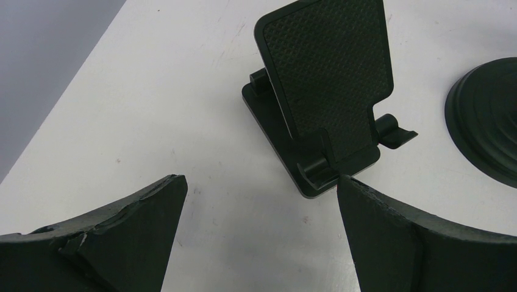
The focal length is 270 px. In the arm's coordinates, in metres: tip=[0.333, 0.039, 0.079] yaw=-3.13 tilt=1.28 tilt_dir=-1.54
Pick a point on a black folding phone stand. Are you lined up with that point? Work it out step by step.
Black folding phone stand: pixel (322, 82)
Spot straight below the gripper: (266, 205)
Offset right in the image ≈ 0.036 m
Offset up in the image ≈ 0.050 m
Image right, in the arm's axes = (cos(yaw), sin(yaw)) = (cos(-3.13), sin(-3.13)) = (-1.000, -0.012)
Image up, in the arm's axes = (-sin(yaw), cos(yaw)) = (0.012, -1.000)
Move = offset right × image right + offset up × image up = 0.036 × (-1.000, -0.012) + 0.050 × (0.012, -1.000) = (-0.035, -0.050) m
Goal = tip + move = (0.333, 0.039) + (-0.035, -0.050) = (0.298, -0.011) m
Distance to move = √((-0.035)² + (-0.050)²) = 0.061 m
Lined up (within 0.02 m)? 0.061 ≥ 0.02, so no
